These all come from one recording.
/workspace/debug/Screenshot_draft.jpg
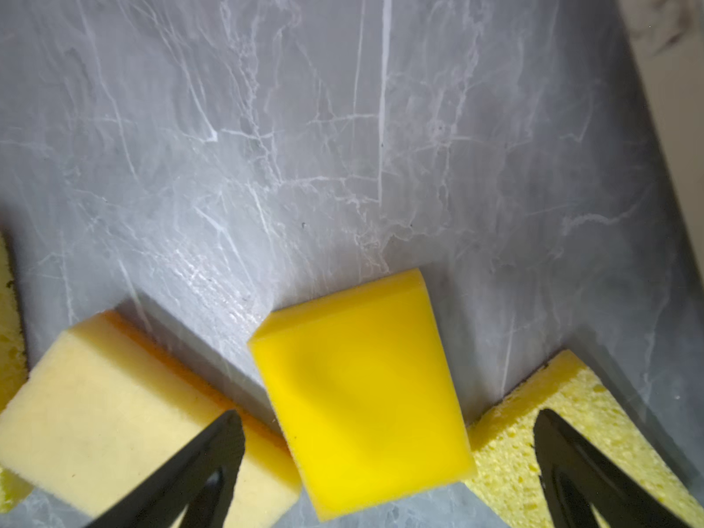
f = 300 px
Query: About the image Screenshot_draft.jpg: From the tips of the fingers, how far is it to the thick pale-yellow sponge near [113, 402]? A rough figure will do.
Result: 116 mm.
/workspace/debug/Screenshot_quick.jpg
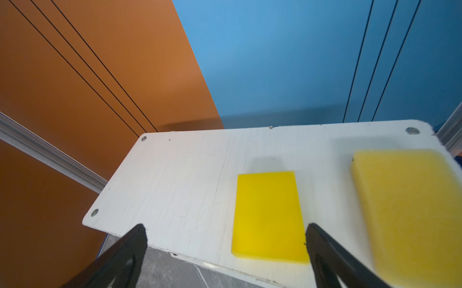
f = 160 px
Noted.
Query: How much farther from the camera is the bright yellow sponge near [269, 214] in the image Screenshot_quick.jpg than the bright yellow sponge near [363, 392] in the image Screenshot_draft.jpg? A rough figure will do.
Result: 49 mm.
